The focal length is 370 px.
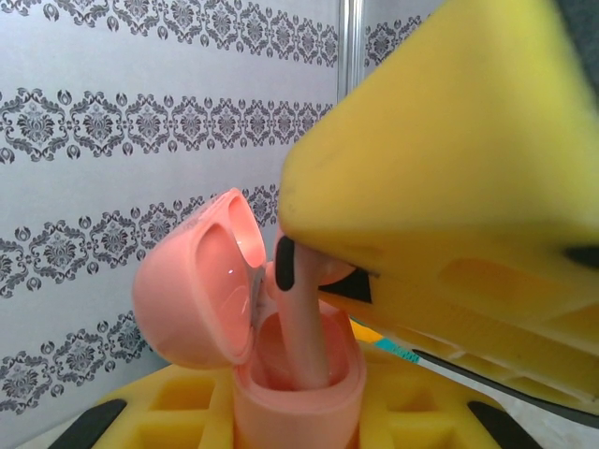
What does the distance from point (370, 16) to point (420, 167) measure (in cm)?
73.5

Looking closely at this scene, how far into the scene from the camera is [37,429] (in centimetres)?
41.2

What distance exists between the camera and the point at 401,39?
0.630 m

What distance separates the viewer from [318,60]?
0.650m

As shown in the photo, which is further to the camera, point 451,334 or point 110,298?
point 110,298

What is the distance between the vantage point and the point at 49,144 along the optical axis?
37.6 cm

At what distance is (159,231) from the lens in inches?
19.09

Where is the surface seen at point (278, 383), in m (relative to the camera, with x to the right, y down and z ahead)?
(-0.002, 0.025, 0.060)

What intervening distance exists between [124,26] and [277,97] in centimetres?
24.9

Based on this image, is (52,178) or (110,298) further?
(110,298)

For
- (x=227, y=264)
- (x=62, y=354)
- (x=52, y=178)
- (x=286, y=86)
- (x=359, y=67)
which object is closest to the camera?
(x=227, y=264)

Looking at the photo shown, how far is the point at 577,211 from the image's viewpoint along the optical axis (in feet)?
0.089

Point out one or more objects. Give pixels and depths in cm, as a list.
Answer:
- coral-pink charging case (282, 407): 5.1 cm

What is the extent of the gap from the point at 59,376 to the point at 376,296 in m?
0.482

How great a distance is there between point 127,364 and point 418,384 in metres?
0.502

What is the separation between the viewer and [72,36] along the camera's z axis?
0.375 meters

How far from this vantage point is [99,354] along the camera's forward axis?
45.1cm

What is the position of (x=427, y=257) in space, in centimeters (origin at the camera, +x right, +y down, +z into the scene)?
(1.5, 0.3, 4.0)
